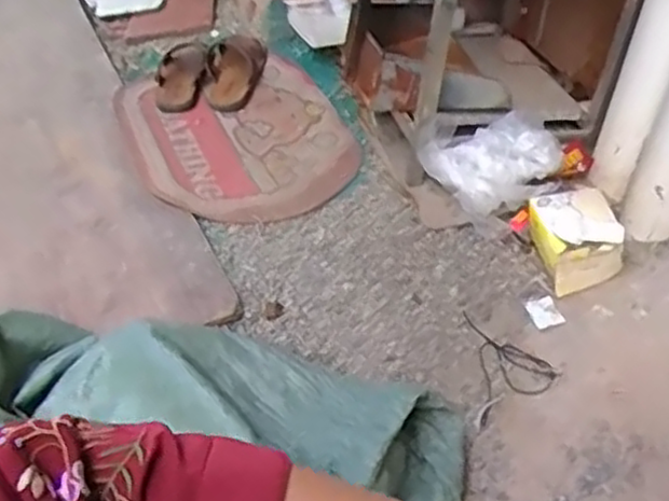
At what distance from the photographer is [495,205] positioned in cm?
119.1

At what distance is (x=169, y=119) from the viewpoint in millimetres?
1405

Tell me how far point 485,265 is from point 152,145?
0.611 metres

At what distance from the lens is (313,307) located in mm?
1098

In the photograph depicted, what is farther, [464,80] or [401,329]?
[464,80]

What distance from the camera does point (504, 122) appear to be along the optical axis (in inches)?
48.22

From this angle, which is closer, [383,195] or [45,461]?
[45,461]

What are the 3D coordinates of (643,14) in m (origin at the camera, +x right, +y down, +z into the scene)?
(0.459, -0.351, 1.117)

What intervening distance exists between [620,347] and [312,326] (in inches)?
16.44

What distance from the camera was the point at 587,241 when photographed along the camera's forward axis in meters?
1.072

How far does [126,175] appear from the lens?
4.150ft

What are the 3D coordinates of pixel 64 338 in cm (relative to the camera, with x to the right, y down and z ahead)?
(-32.5, 10.7, 93.7)

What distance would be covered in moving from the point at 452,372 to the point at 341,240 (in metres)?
0.292

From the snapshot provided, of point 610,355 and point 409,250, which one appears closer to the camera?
point 610,355

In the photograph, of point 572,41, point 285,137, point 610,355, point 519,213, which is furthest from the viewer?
point 572,41

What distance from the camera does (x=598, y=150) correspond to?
124.2 cm

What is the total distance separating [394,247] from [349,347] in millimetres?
211

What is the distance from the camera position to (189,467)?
0.299m

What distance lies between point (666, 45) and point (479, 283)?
0.438m

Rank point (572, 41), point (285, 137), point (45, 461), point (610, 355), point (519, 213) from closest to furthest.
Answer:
1. point (45, 461)
2. point (610, 355)
3. point (519, 213)
4. point (285, 137)
5. point (572, 41)

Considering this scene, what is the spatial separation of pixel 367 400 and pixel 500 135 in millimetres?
526

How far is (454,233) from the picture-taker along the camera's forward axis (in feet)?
3.916

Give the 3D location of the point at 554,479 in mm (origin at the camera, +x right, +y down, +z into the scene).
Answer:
(257, 269, 880)
